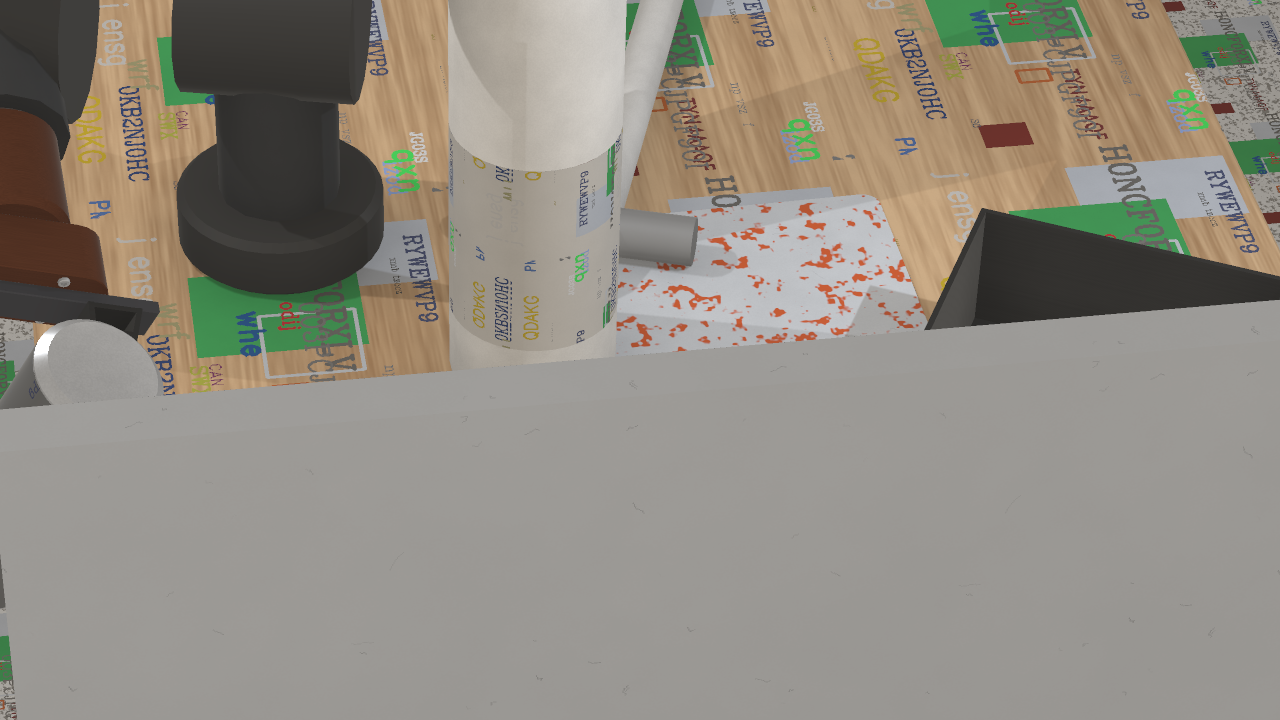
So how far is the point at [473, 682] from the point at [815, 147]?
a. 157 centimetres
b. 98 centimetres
b
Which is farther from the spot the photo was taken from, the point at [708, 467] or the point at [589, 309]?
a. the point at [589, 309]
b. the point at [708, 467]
a
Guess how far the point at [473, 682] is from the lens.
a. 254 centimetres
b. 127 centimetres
b
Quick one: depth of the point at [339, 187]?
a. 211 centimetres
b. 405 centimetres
a
